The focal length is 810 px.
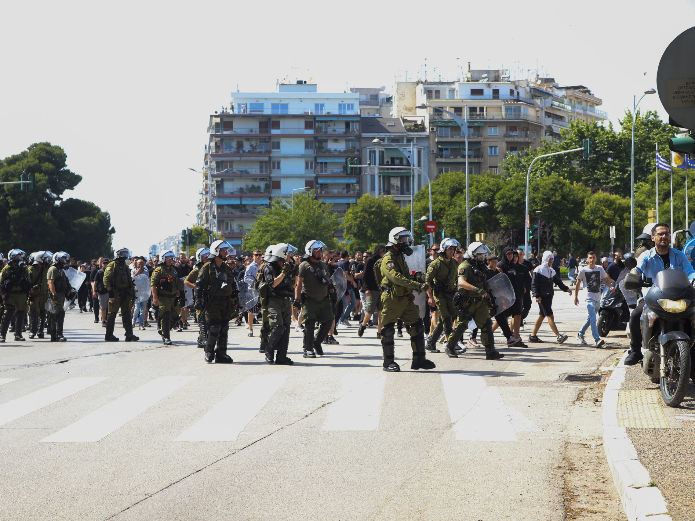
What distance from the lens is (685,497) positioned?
4401 millimetres

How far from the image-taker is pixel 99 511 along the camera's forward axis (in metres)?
4.69

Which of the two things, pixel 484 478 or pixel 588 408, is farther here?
pixel 588 408

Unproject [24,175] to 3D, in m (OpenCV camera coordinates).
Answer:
(-16.45, -4.35, 41.02)

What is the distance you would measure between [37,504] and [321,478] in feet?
5.89

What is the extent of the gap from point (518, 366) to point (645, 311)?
3695 millimetres

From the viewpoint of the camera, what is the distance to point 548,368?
36.8 feet

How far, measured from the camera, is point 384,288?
1058cm

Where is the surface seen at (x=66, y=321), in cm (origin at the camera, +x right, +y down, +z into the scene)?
(-811, 175, 2324)

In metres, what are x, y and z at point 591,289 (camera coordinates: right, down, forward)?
(4.16, 0.50, 13.95)

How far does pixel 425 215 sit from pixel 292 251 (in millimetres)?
58224

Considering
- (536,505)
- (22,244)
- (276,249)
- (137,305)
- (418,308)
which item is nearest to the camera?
(536,505)

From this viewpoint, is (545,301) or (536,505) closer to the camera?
(536,505)

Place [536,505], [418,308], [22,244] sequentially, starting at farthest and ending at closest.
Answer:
[22,244] → [418,308] → [536,505]

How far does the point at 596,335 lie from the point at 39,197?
58.9 metres

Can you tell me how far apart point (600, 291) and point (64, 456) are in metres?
10.3

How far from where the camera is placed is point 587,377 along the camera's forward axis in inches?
406

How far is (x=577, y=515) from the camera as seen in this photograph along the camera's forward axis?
4.65 metres

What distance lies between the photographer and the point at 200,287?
39.3 ft

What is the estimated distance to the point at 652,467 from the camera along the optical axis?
5083mm

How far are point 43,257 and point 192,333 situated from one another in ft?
11.7

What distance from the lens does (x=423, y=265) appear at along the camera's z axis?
14.2m

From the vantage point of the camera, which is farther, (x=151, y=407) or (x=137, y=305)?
(x=137, y=305)
